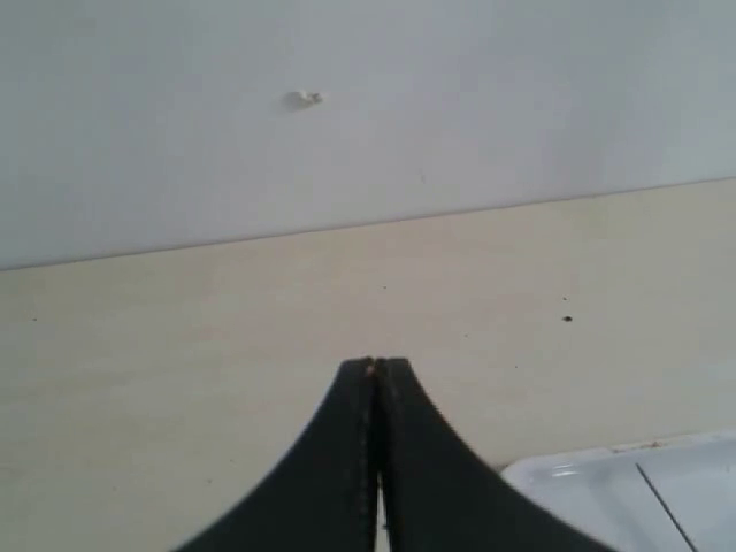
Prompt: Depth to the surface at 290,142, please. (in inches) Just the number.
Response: 14.6

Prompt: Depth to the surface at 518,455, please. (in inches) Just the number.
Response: 13.6

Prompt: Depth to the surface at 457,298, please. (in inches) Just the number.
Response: 16.4

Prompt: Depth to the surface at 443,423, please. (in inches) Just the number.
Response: 3.5

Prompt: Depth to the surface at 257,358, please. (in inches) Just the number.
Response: 14.8

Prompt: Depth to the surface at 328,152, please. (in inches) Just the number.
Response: 15.1

